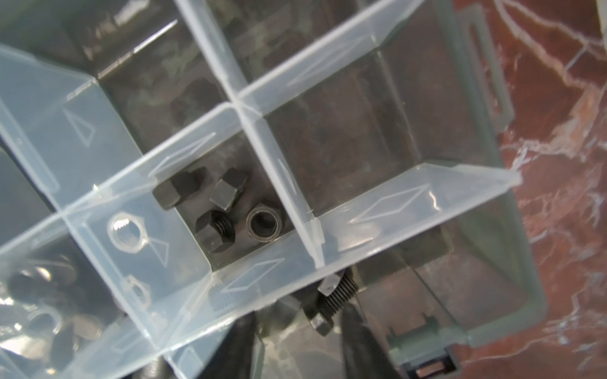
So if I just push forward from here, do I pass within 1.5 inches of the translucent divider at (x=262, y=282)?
Yes.
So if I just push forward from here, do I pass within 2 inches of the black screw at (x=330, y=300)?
Yes.
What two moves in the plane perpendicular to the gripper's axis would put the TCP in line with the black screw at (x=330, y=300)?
You'd move 0.8 inches right and 0.9 inches down.
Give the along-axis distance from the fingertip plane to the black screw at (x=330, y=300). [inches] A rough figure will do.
1 inch.
